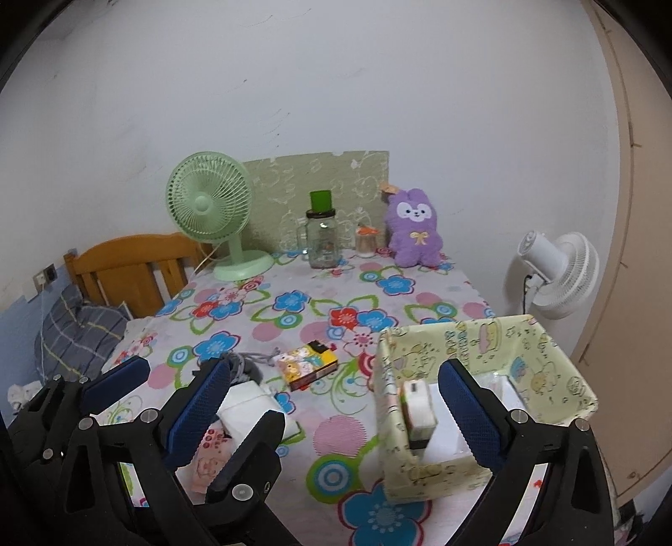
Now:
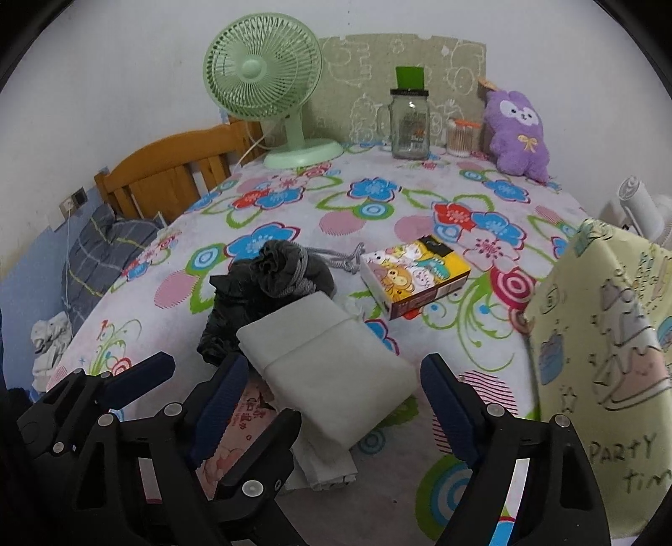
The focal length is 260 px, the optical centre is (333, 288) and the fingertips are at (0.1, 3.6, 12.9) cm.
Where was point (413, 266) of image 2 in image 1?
[302, 361]
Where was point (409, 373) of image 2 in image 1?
[300, 419]
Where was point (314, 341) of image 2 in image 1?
[247, 403]
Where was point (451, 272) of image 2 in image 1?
[324, 362]
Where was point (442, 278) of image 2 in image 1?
[317, 366]
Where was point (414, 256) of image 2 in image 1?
[304, 355]
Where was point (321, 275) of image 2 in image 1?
[253, 370]
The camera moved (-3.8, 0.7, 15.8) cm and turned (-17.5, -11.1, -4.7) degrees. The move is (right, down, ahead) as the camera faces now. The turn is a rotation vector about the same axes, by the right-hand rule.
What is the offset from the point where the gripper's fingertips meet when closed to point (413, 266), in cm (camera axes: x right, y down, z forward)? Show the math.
Same point in image 1: (302, 361)
Lens distortion: too large to triangulate
Depth ≈ 18.1 cm
Right of the camera ≈ 5.8 cm
Down from the camera ≈ -1.6 cm
Offset = (right, down, depth) − fingertips = (5.8, -1.6, 18.1) − (0.1, 3.6, 12.9) = (5.7, -5.2, 5.2) cm
If I closed now, would that point be between the fingertips? no
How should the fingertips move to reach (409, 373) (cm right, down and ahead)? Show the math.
Same point in image 1: (300, 419)
Lens distortion: too large to triangulate
Depth ≈ 12.9 cm
Right of the camera ≈ 4.0 cm
Down from the camera ≈ 4.6 cm
Offset = (right, down, depth) − fingertips = (4.0, 4.6, 12.9) − (0.1, 3.6, 12.9) = (3.9, 1.0, 0.0) cm
If I closed now, would that point be between the fingertips? maybe
